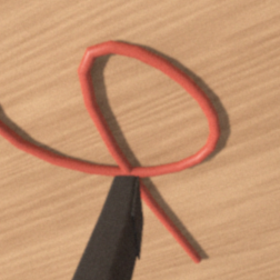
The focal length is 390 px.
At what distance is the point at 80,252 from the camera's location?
251mm

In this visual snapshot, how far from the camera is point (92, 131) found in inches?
7.62

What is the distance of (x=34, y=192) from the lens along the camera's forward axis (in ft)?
0.725

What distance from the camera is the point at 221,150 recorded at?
0.196m

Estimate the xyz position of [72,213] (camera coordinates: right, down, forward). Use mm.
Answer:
(-39, 43, 230)

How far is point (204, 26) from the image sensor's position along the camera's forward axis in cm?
15.9

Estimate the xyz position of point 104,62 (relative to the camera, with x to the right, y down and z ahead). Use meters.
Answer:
(-0.015, -0.033, 0.172)

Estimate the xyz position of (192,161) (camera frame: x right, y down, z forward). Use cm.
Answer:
(2.7, 1.1, 19.4)

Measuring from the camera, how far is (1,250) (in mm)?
253

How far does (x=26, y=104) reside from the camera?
0.613ft

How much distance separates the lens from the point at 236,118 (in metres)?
0.184

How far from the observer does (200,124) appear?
0.613 ft
